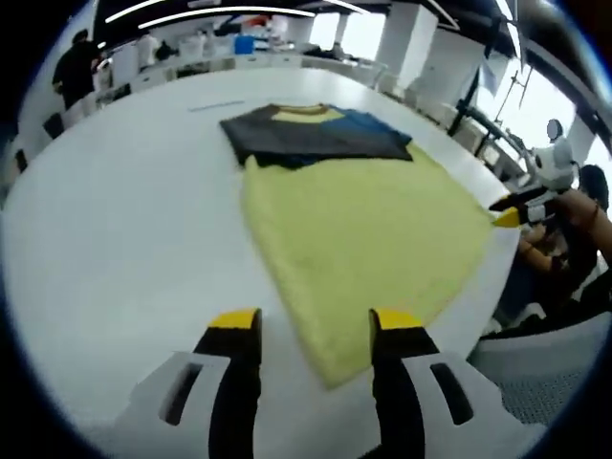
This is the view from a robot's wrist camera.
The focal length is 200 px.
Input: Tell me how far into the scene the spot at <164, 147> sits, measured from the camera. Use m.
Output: around 0.230 metres
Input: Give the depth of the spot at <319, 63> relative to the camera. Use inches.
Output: around 80.3 inches
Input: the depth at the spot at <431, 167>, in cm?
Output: around 31.6 centimetres
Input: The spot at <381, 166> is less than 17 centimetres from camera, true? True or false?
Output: false
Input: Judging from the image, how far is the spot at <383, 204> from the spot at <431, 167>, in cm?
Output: around 18.5 centimetres
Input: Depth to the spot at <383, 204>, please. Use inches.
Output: around 8.6 inches
